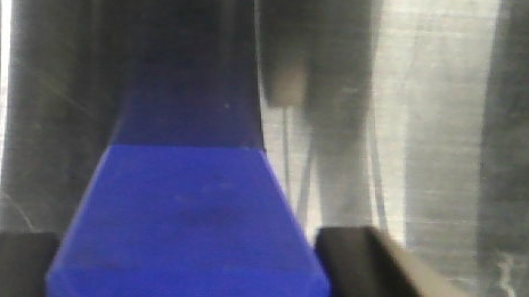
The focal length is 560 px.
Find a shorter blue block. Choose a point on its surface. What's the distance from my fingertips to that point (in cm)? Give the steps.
Where the fingertips would meet: pixel (187, 254), depth ≈ 12.0 cm
Shorter blue block: pixel (188, 286), depth ≈ 9.1 cm
Forward = object depth - fingertip depth = 9.1 - 12.0 = -2.9 cm
Right of the fingertips ≈ 0.0 cm
Down from the fingertips ≈ -0.2 cm
Total distance = √(forward² + right² + down²) = √((-2.9)² + 0.0² + (-0.2)²) = 2.9 cm
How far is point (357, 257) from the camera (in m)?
0.114
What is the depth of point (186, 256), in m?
0.097
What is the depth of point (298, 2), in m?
0.149
